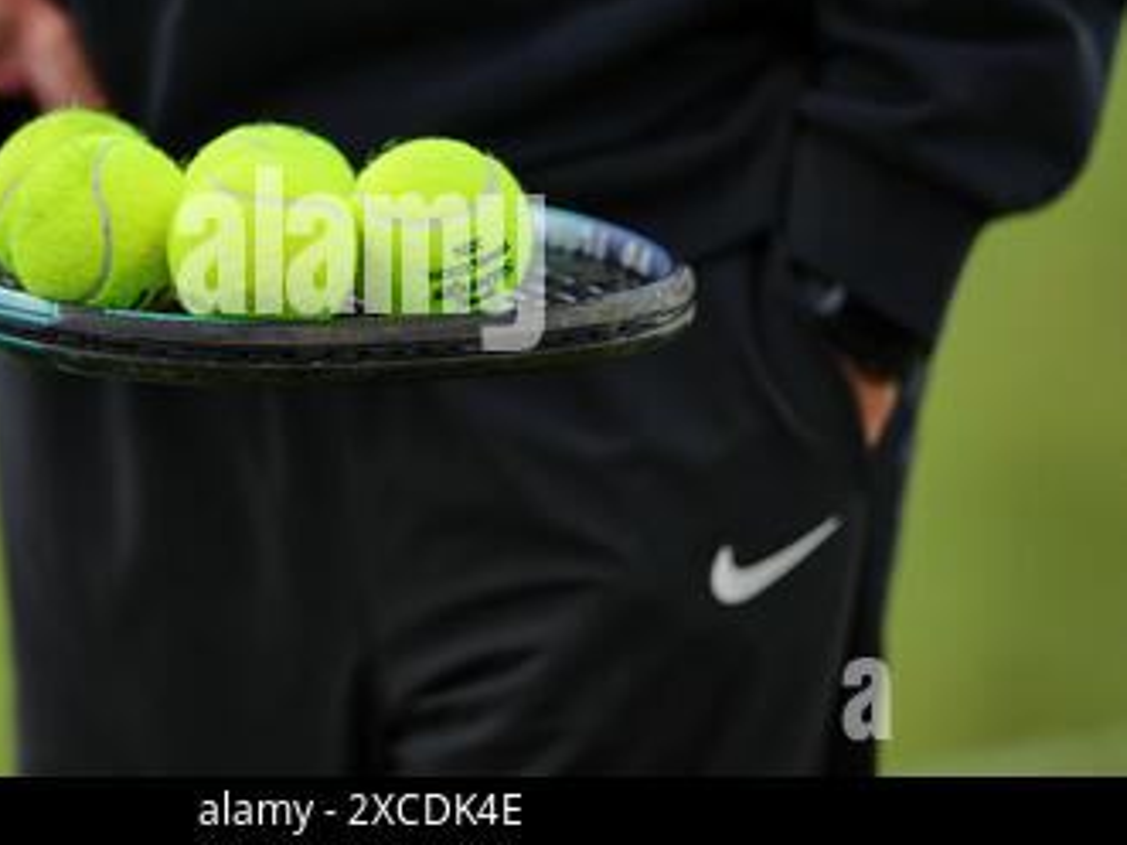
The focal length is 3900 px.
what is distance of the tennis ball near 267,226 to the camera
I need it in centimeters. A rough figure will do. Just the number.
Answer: 138
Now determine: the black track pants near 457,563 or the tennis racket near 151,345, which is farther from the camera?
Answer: black track pants
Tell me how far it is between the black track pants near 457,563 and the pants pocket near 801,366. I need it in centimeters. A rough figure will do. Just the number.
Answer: 16
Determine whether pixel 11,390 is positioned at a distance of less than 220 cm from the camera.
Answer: yes
